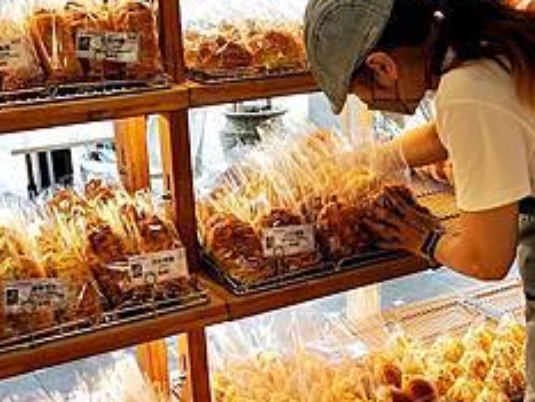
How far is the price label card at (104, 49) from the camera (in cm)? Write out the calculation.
Edges: (75, 43), (139, 48)
True size ≈ 11.4 cm
Size in the image = √((139 − 75)² + (48 − 43)²) = 64 px
Focal length ≈ 940 px
Depth = focal length × true size ÷ size in the image = 940 × 11.4 ÷ 64 = 167.4 cm
